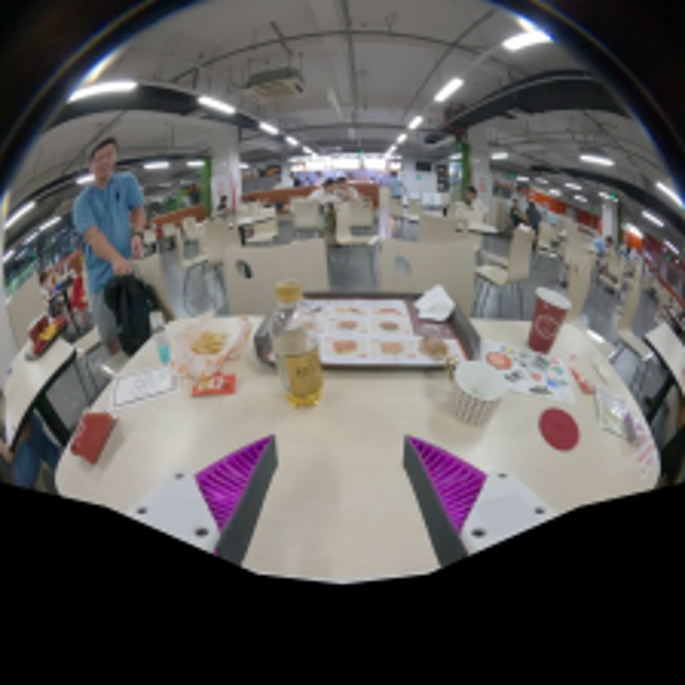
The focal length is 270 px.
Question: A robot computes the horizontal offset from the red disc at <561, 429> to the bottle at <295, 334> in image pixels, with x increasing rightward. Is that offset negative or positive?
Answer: negative

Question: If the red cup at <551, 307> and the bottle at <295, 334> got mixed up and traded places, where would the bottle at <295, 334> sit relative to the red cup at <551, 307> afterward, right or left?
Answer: right

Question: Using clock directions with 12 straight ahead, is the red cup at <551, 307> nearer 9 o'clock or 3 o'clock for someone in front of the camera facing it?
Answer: 9 o'clock

